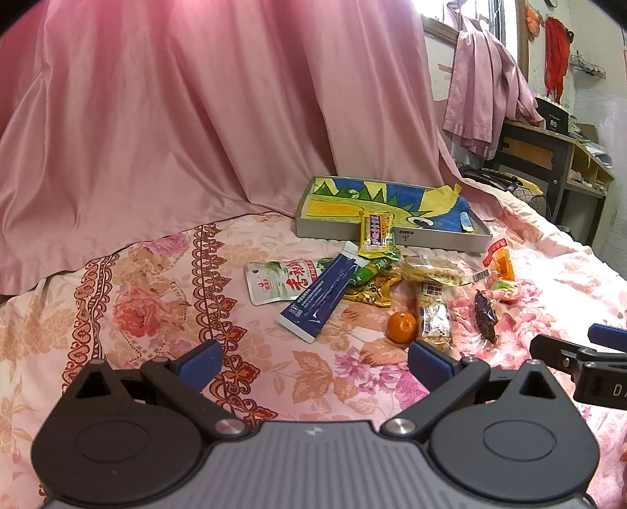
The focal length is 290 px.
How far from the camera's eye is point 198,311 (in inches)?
12.21

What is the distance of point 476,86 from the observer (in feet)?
2.327

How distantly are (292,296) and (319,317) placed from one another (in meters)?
0.048

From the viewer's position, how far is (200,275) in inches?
14.60

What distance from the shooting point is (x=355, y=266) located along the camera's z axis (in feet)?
1.230

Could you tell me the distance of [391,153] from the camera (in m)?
0.646

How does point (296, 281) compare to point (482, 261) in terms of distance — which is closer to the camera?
point (296, 281)

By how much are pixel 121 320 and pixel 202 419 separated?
29.5cm

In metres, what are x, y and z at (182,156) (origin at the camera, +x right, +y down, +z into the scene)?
(-0.287, -0.251, 0.546)

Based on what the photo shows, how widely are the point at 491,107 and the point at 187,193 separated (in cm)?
96.4

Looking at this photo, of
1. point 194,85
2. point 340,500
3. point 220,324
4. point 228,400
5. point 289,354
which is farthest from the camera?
point 194,85

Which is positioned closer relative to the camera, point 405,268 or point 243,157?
point 405,268

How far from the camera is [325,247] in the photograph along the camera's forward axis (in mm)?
465

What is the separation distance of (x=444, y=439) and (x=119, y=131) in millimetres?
660

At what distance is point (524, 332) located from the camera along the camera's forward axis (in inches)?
11.87

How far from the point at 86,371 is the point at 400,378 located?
0.249 meters

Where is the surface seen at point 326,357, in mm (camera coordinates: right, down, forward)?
(11, 84, 277)

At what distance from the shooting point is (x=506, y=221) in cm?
54.8

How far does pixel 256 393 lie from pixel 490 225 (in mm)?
558

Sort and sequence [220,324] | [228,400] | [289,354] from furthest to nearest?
[220,324], [289,354], [228,400]

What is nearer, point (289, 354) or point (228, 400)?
point (228, 400)

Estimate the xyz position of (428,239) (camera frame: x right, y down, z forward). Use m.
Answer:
(0.191, -0.054, 0.464)

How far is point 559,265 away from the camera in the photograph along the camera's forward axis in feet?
1.410
